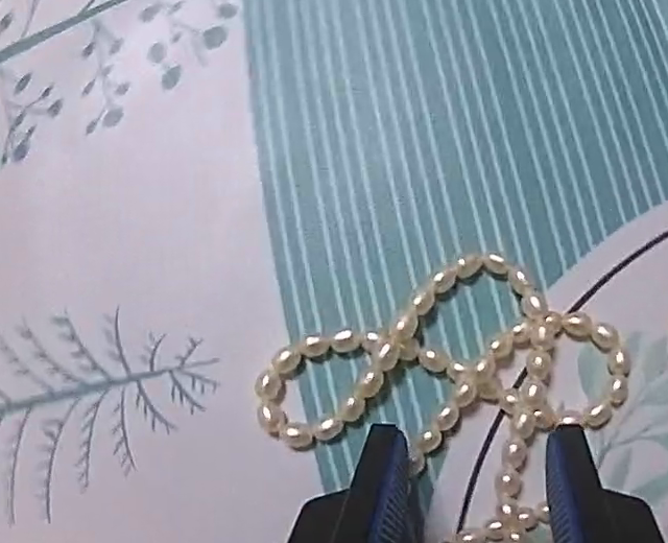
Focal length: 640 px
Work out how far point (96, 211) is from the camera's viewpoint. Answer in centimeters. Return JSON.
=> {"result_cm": 15.5}
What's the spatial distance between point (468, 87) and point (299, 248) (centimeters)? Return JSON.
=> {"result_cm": 5.5}
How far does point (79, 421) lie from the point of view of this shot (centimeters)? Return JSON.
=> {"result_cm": 14.6}
